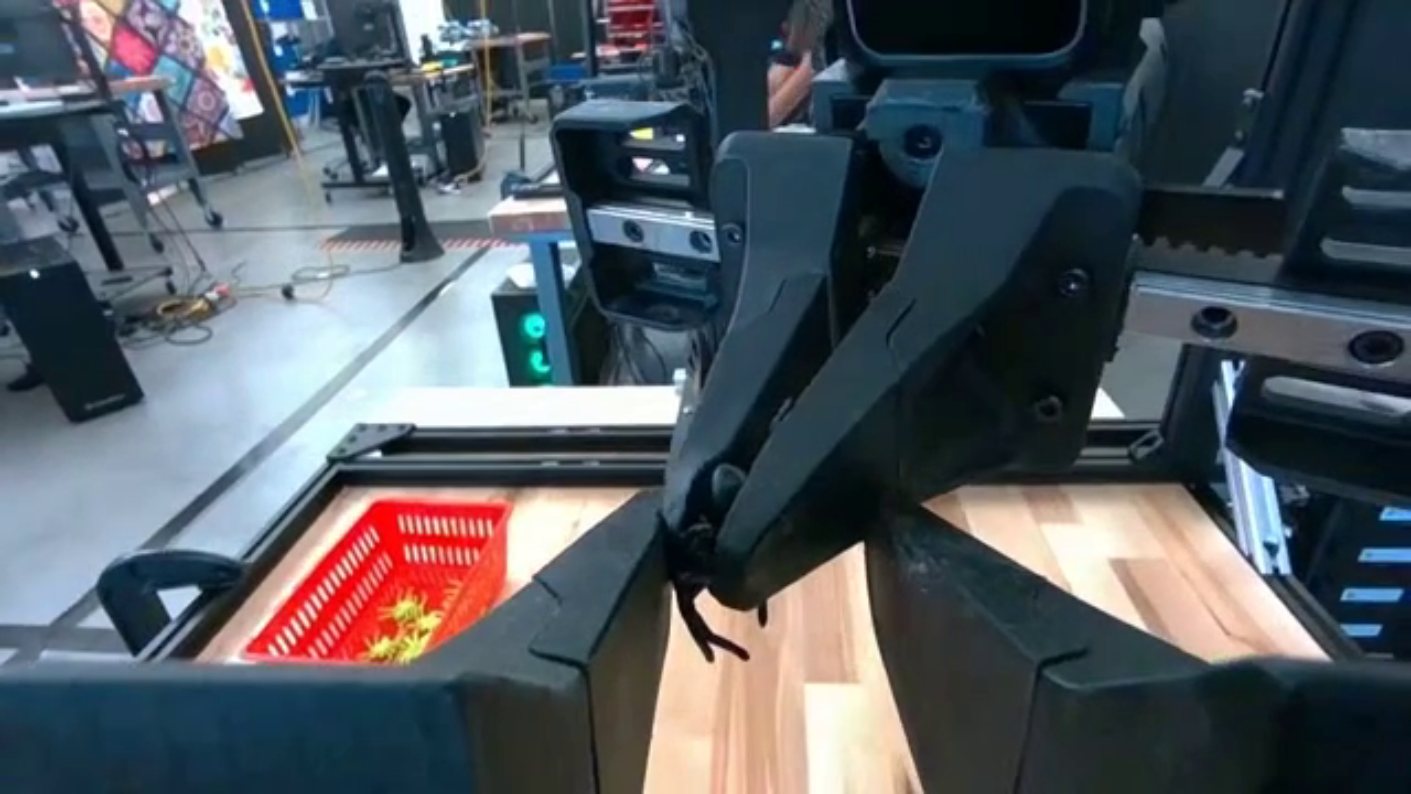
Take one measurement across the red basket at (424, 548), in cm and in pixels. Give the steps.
True size ~ 9.6 cm
Edge pixels: (375, 503), (375, 636)
Size in pixels = 636 - 503 = 133 px
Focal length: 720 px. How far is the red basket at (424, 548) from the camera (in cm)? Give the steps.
Distance = focal length * true size / size in pixels = 720 * 9.6 / 133 = 52.0 cm
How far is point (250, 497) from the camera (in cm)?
216.3
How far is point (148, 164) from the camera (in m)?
4.483
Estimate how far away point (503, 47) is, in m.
5.416
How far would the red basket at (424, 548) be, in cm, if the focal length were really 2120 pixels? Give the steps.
Distance = focal length * true size / size in pixels = 2120 * 9.6 / 133 = 153.0 cm
